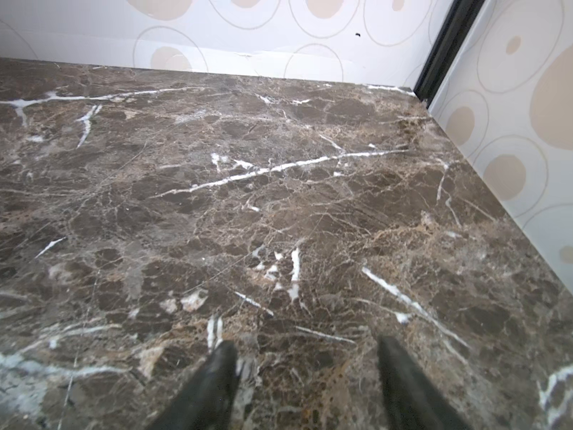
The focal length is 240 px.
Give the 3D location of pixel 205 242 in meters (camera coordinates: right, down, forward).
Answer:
(-0.062, 0.020, 0.194)

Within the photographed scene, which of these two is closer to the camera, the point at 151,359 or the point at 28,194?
the point at 151,359

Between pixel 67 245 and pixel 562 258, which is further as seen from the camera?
pixel 562 258

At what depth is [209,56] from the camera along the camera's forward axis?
0.380m

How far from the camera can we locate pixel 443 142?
11.96 inches

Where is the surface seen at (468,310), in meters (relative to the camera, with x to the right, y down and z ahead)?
(0.140, 0.068, 0.172)

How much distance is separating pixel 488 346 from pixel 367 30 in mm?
412

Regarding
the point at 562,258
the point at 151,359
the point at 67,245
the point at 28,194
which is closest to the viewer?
the point at 151,359

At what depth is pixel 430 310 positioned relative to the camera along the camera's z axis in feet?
0.560

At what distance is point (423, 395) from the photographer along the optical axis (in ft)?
0.227

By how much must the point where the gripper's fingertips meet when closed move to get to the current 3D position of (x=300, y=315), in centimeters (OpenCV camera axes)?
(0.1, 1.4, 6.9)

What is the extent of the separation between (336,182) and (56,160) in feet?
0.839

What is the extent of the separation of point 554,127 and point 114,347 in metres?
0.446

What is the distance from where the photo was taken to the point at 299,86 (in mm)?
357

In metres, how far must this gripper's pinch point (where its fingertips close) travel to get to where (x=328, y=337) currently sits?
0.070

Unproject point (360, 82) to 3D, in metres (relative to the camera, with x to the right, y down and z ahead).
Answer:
(0.133, -0.220, 0.417)

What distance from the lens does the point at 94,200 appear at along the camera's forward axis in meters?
0.210

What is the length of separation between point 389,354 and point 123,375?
5.66 inches

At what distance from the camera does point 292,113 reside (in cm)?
31.1

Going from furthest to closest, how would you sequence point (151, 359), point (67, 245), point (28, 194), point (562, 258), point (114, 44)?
1. point (114, 44)
2. point (562, 258)
3. point (28, 194)
4. point (67, 245)
5. point (151, 359)

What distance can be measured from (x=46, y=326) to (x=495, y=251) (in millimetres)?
338

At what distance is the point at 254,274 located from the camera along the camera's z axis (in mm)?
180

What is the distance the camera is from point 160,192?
0.219 metres

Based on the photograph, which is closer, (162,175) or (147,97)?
(162,175)

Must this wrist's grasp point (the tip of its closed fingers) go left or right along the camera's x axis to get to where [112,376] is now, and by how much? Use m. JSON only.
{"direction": "left", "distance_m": 0.104}

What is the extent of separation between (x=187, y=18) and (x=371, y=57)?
28.5 cm

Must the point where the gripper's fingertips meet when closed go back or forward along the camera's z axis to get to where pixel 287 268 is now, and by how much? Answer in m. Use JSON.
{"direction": "forward", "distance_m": 0.089}
